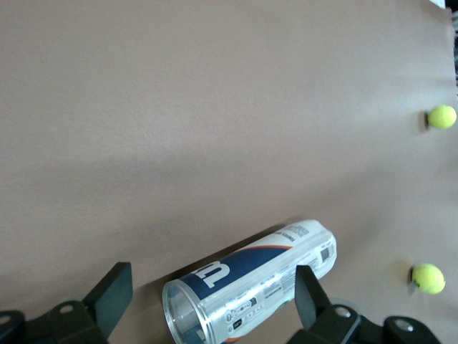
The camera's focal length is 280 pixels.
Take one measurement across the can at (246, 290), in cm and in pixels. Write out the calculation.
True size: about 21.0 cm
Opposite edges: (169, 327), (335, 248)
Size in pixels = sqrt((335 - 169)^2 + (327 - 248)^2) = 184 px
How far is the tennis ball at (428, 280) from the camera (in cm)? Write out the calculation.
True size: about 6.9 cm
Opposite edges: (428, 264), (428, 293)
Size in pixels = 293 - 264 = 29 px
Distance from the camera = focal length * true size / size in pixels = 280 * 6.9 / 29 = 66.6 cm
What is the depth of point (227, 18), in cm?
33.2
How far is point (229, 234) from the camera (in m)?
0.324
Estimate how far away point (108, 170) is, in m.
0.240
